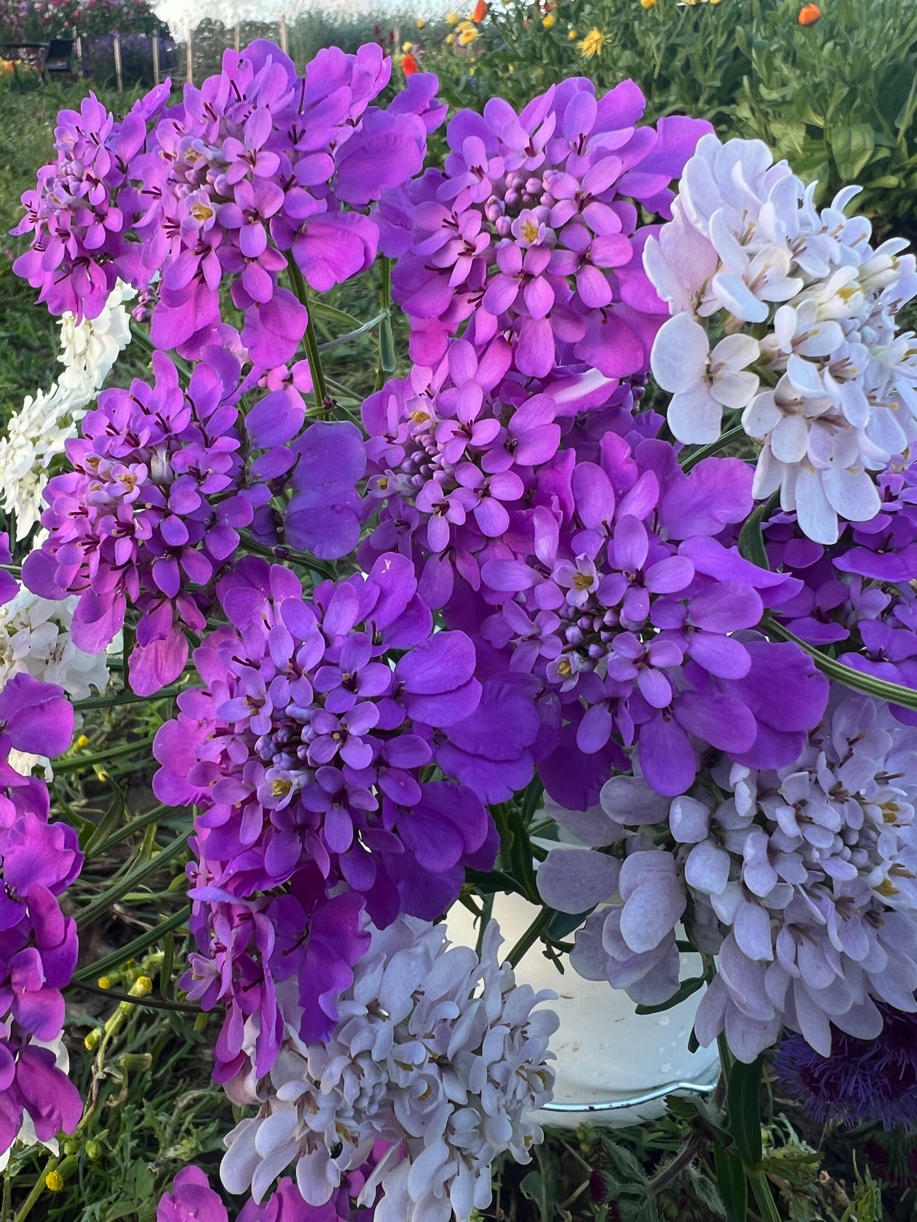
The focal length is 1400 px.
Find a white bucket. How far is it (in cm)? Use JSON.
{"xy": [603, 1034], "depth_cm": 69.1}
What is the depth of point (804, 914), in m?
0.41
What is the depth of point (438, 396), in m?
0.44
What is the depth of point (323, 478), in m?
0.45
